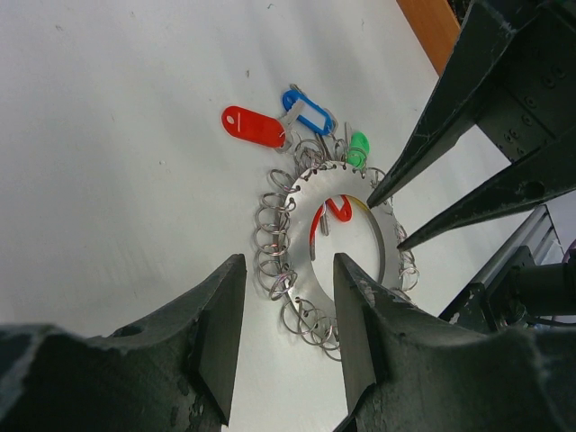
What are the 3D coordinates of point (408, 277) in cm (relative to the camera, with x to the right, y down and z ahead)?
(10.4, 5.7, 32.0)

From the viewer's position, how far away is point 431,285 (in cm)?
34.2

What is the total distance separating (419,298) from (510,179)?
0.202 metres

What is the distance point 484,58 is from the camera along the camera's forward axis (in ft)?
0.431

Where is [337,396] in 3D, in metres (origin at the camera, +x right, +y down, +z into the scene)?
(0.030, 0.121, 0.233)

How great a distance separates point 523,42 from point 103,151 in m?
0.190

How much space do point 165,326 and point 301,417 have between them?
0.169 metres

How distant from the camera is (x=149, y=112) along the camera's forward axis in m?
0.196

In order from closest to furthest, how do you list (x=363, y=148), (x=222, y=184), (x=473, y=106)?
1. (x=473, y=106)
2. (x=222, y=184)
3. (x=363, y=148)

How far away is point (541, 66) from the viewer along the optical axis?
13.0cm

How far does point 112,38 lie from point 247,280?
0.156 m

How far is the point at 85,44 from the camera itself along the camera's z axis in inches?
7.15

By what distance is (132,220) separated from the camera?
0.176 m

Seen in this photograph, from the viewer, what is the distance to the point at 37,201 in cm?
15.1

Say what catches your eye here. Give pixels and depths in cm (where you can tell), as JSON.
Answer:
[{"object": "large silver keyring", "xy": [299, 236]}, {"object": "red tag", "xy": [253, 126], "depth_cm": 24.0}, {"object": "blue tag", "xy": [306, 110], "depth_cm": 27.8}, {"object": "green tag", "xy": [359, 145], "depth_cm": 31.0}]

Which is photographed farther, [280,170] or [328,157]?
[328,157]

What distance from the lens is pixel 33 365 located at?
32 mm
